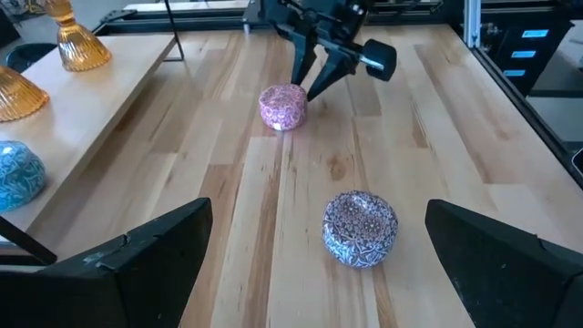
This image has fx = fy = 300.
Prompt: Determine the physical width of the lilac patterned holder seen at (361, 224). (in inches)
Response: I'd put it at 2.4 in.

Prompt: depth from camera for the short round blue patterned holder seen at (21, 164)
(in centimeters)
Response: Maybe 25.1 cm.

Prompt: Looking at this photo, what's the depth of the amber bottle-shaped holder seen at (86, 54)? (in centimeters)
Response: About 43.7 cm.

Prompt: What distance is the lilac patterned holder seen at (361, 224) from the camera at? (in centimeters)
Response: It's 24.3 cm away.

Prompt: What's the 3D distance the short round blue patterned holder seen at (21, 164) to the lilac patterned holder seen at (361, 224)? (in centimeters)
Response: Roughly 29.5 cm in a straight line.

